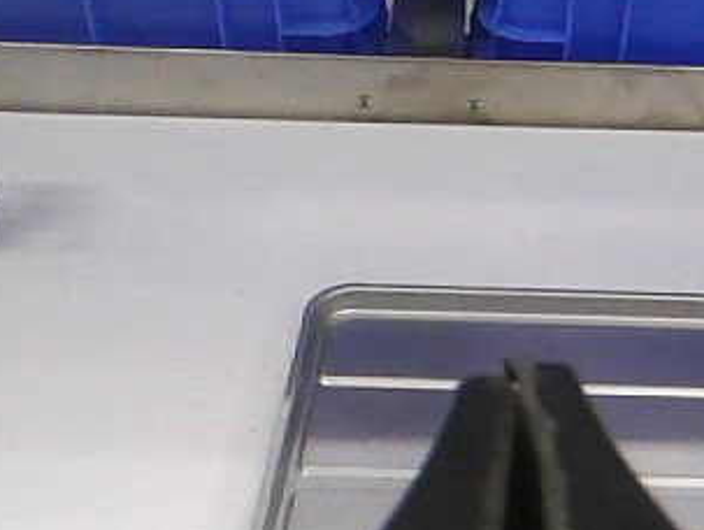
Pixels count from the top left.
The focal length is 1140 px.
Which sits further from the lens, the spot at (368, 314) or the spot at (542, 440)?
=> The spot at (368, 314) is deeper.
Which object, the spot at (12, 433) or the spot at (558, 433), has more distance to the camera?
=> Looks like the spot at (12, 433).
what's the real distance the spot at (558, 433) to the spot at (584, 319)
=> My estimate is 14 inches.
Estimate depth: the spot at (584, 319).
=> Its depth is about 18 inches.
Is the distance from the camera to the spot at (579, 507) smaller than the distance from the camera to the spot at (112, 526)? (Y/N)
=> Y
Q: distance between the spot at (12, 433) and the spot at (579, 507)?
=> roughly 14 inches
